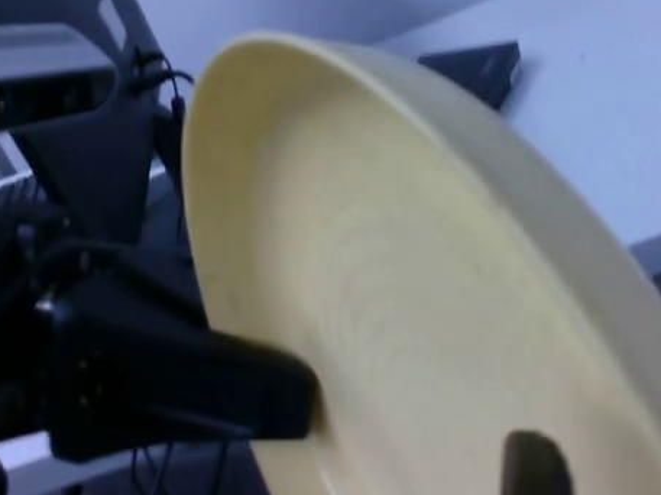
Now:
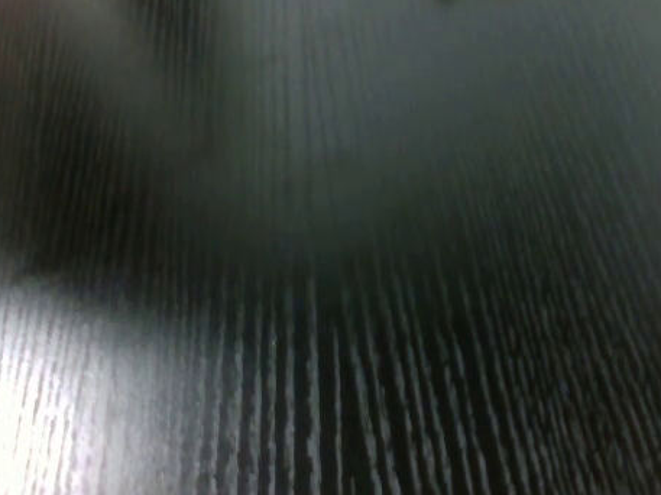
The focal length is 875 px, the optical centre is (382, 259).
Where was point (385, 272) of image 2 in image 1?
out of view
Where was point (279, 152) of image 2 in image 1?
out of view
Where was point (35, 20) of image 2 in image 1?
out of view
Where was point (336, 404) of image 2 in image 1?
out of view
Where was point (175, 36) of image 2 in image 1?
out of view
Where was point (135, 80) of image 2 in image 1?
out of view
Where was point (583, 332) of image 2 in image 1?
out of view
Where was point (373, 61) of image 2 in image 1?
out of view
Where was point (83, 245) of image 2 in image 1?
out of view
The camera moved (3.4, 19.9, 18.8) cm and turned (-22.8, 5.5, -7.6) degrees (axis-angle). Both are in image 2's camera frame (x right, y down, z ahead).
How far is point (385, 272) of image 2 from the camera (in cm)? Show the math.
Match in image 1: out of view, so can't triangulate
Estimated depth ≈ 26.0 cm
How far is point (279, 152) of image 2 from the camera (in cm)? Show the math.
Match in image 1: out of view, so can't triangulate
Estimated depth ≈ 29.1 cm
